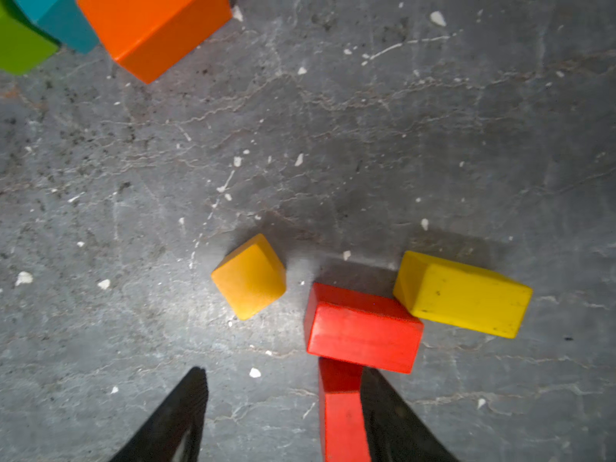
Which has more distance from the camera: the spot at (119,210) or the spot at (520,411)?
1) the spot at (119,210)
2) the spot at (520,411)
Answer: 2) the spot at (520,411)
Tell me how far into the scene the spot at (101,377) sits, measured from the camera.
1) 6.6 inches
2) 12.3 inches
3) 3.5 inches
4) 22.9 inches
Answer: 1) 6.6 inches
Say the depth of the spot at (158,335).
1) 3.1 inches
2) 1.5 inches
3) 6.5 inches
Answer: 3) 6.5 inches
The spot at (478,445) and the spot at (505,328): which is further from the camera?
1) the spot at (505,328)
2) the spot at (478,445)
Answer: 2) the spot at (478,445)
How far off is the spot at (432,157) from whoever took this picture?
1) 3.3 inches
2) 11.7 inches
3) 21.9 inches
4) 6.2 inches
Answer: 4) 6.2 inches
